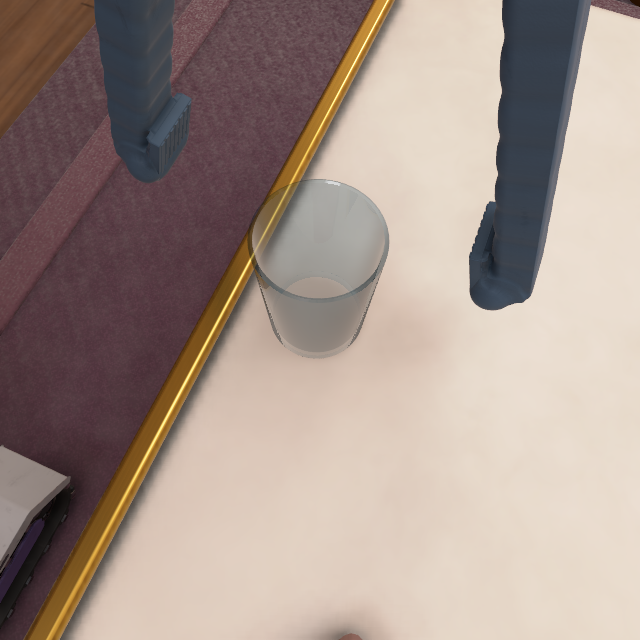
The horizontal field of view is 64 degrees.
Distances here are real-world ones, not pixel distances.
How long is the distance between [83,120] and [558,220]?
0.923m

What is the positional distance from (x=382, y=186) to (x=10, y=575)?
66.9 cm

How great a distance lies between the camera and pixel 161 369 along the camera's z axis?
0.812 metres

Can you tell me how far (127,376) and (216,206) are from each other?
0.337 meters

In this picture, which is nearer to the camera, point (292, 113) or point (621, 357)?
point (621, 357)

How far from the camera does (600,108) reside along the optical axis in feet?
1.488

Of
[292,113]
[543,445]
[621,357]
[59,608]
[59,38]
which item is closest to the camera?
[59,608]

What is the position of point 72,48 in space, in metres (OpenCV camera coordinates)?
(-0.519, -0.569, 1.076)

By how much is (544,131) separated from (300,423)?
0.236 m

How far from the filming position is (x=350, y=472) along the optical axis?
33.7 centimetres

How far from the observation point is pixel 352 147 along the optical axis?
1.423ft

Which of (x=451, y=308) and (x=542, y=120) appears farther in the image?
(x=451, y=308)

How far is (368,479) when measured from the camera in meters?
0.335

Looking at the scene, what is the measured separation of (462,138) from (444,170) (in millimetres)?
38

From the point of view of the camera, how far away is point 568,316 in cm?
38.0

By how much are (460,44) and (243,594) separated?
1.605 feet

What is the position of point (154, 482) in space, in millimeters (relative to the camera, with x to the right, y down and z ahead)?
(-108, 106, 334)

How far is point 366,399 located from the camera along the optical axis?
1.163ft

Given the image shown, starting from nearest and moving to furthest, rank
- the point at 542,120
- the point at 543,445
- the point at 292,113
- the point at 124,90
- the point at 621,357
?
the point at 542,120 → the point at 124,90 → the point at 543,445 → the point at 621,357 → the point at 292,113

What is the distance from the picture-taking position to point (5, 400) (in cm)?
79.0

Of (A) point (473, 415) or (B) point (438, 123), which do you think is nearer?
(A) point (473, 415)

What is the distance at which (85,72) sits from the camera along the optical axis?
1.037 m

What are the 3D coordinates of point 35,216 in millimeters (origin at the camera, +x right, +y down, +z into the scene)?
(-501, -182, 903)
